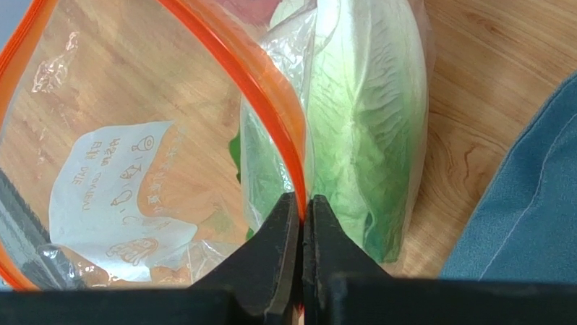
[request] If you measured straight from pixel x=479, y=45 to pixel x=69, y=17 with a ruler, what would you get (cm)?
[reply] 45.9 cm
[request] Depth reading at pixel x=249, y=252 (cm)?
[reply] 9.5 cm
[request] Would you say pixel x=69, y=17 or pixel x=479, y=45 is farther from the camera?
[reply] pixel x=69, y=17
